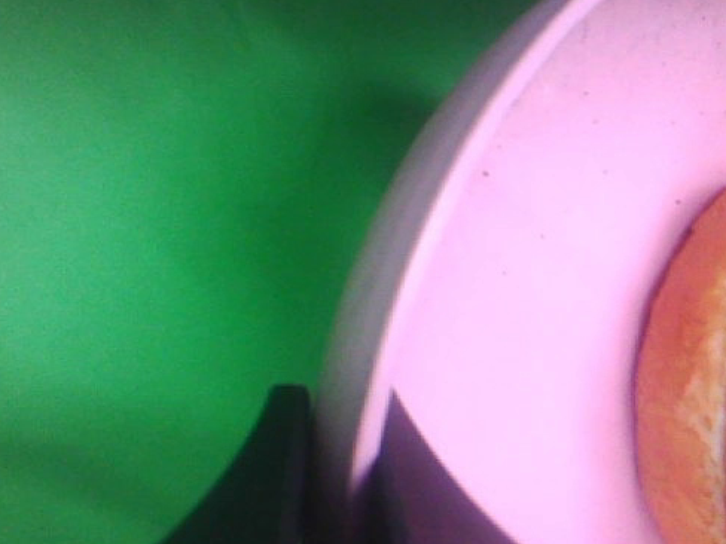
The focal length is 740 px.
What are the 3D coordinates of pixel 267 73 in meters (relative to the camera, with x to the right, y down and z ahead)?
(-0.026, -0.054, 0.199)

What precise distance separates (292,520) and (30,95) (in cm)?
12.5

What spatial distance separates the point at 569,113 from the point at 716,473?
0.080 m

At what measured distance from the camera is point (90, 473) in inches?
7.49

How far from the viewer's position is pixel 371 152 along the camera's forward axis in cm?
22.7

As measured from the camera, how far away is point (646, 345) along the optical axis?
17.2 centimetres

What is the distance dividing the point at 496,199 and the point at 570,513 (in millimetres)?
72

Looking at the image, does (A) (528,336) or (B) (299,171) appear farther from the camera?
(B) (299,171)

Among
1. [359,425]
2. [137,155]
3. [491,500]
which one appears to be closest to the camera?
[359,425]

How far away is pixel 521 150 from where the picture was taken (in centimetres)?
13.7

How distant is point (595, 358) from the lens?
165 millimetres

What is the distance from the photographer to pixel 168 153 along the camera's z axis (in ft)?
0.608

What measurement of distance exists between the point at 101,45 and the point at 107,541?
127 millimetres

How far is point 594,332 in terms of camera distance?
163 mm

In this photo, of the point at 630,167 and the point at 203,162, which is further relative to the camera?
the point at 203,162

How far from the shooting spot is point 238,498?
0.084 metres

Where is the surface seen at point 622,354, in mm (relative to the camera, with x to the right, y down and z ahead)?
(57, 18, 170)

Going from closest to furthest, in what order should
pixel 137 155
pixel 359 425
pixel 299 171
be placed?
pixel 359 425 < pixel 137 155 < pixel 299 171

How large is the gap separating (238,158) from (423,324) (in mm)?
90

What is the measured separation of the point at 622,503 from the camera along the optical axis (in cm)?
17.3

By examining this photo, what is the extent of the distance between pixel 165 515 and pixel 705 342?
144 millimetres

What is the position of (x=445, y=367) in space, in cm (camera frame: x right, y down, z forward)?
(1.5, 1.7, 13.7)

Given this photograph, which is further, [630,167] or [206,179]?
[206,179]
